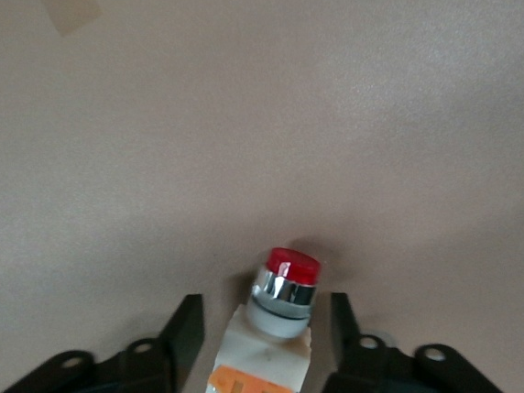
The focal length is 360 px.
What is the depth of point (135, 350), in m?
0.111
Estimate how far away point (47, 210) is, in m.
0.170
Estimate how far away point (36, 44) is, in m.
0.167
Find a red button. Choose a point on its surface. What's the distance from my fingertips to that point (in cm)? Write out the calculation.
Where the fingertips would meet: pixel (267, 311), depth ≈ 16.4 cm
Red button: pixel (293, 265), depth ≈ 14.8 cm
Ahead = object depth - fingertip depth = 14.8 - 16.4 = -1.6 cm
Right of the fingertips ≈ 1.2 cm
Down from the fingertips ≈ -2.5 cm
Straight-line distance = √(ahead² + right² + down²) = √((-1.6)² + 1.2² + (-2.5)²) = 3.2 cm
